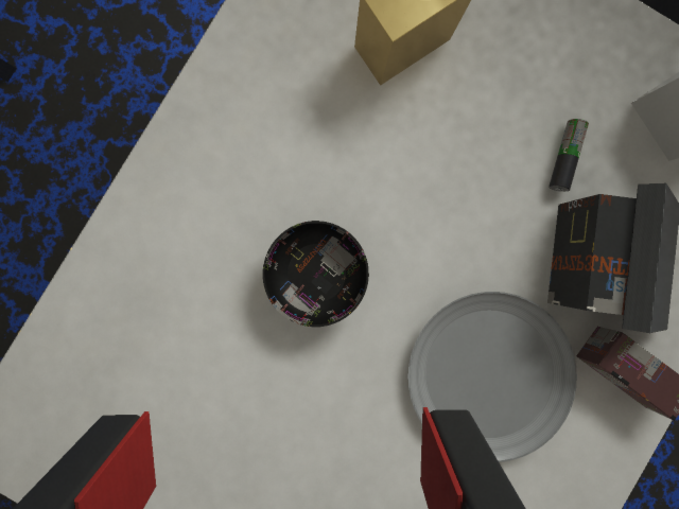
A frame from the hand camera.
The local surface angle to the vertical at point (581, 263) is 0°.
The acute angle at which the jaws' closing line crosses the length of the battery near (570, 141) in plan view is 73°.
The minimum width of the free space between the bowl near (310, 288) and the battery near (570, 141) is 188 millimeters.
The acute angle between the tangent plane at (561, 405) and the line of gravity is 61°.
